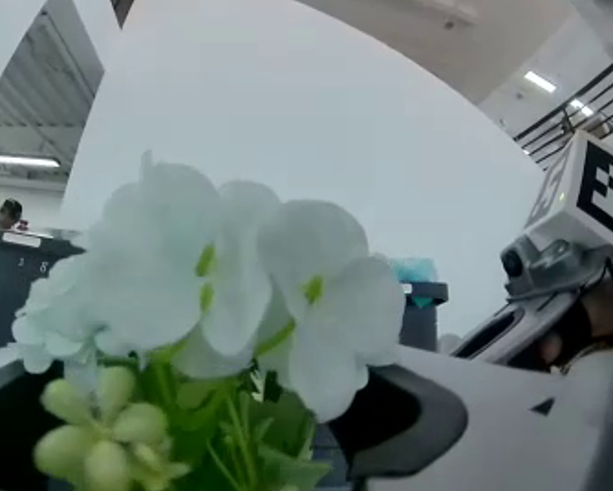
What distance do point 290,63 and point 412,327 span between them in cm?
190.7

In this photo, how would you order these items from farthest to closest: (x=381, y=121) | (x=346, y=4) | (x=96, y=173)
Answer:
1. (x=346, y=4)
2. (x=381, y=121)
3. (x=96, y=173)

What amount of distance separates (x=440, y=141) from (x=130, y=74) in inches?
93.36

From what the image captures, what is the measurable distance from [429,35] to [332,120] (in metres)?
5.828

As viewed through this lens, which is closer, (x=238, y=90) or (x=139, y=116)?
(x=139, y=116)

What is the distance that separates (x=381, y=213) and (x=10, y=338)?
190.2 cm

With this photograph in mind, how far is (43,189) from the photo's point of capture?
303.7 centimetres

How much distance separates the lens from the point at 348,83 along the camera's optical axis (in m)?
1.970

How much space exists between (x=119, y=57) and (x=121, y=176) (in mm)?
1030

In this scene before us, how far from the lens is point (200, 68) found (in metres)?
1.590

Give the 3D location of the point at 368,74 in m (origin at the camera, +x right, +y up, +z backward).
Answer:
(0.573, 1.316, -2.062)

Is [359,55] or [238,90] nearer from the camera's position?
[238,90]

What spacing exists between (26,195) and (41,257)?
15.067 ft

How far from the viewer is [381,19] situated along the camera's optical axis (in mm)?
5013

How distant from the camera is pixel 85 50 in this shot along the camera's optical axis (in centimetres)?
111.7

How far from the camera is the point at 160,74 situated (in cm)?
148.5

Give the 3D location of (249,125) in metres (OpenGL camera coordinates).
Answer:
(-0.323, 0.754, -1.629)

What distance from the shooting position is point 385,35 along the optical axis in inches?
215.03

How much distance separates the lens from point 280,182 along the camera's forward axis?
5.364 ft

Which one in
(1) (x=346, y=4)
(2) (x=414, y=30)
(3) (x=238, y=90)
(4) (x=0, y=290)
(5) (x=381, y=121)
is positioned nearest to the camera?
(4) (x=0, y=290)

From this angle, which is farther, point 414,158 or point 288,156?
point 414,158

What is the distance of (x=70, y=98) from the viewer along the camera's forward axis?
179.4cm

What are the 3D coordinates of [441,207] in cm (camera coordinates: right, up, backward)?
(96.7, 24.1, -202.7)
